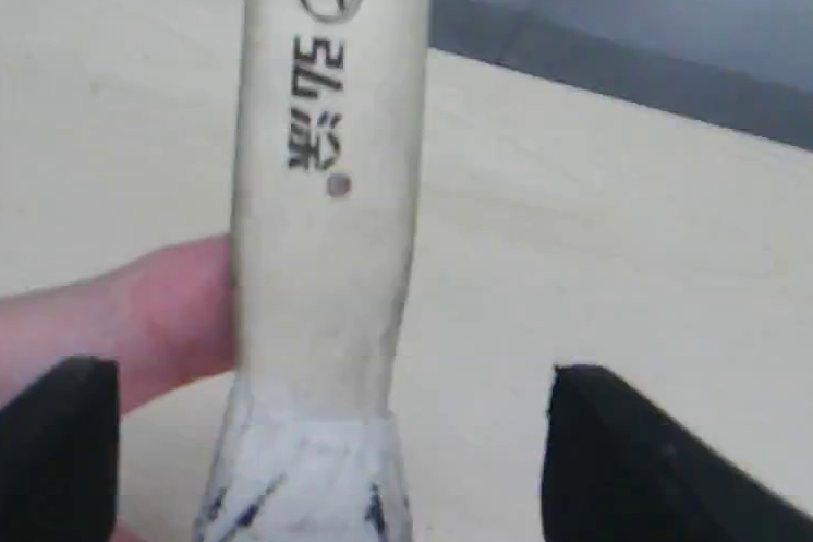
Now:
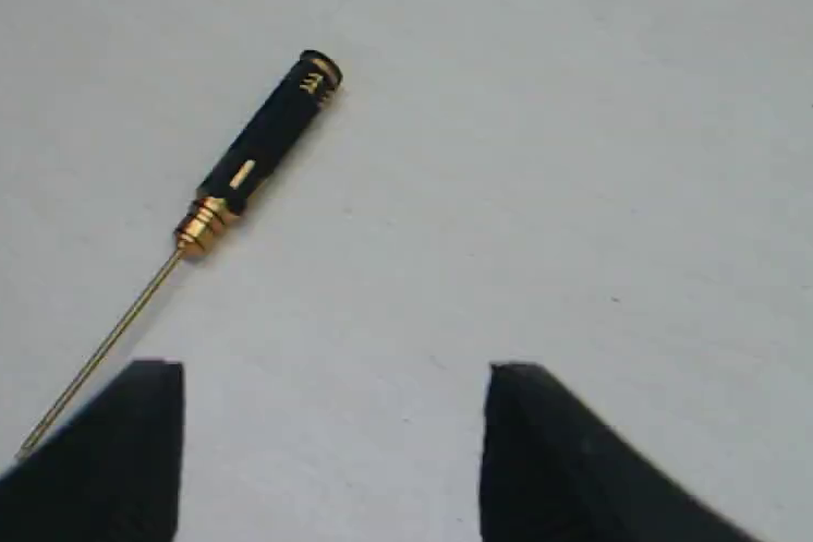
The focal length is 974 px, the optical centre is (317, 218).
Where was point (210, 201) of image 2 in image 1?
out of view
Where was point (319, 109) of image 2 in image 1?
out of view
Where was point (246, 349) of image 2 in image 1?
out of view
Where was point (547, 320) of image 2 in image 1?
out of view
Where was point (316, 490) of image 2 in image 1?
out of view
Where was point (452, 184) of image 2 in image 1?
out of view
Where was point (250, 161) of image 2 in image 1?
out of view
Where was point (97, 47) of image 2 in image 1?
out of view
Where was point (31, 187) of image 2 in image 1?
out of view
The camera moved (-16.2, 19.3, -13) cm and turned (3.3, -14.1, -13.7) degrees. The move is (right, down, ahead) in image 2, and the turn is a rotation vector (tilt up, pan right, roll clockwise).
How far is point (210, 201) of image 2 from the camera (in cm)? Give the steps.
In image 1: out of view, so can't triangulate
Depth ≈ 32.1 cm
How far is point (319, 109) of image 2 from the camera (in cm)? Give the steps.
In image 1: out of view, so can't triangulate
Depth ≈ 34.3 cm
